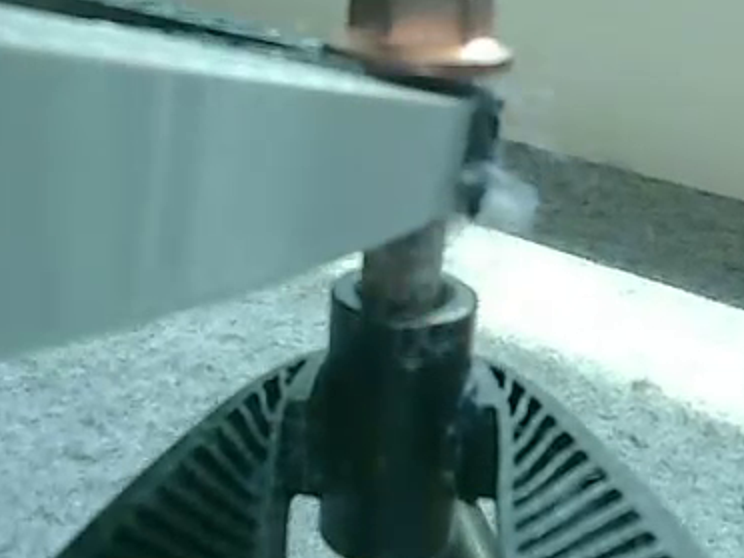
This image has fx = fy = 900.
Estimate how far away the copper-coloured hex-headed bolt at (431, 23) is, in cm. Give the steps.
Actual size ≈ 1.6 cm
Edge pixels: (348, 14), (493, 31)
Size in pixels = √((493 - 348)² + (31 - 14)²) = 146 px
Distance from the camera = focal length · actual size / size in pixels = 900 · 1.6 / 146 = 9.9 cm
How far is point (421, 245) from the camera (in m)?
0.10
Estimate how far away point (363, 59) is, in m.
0.09
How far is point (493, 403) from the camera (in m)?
0.11
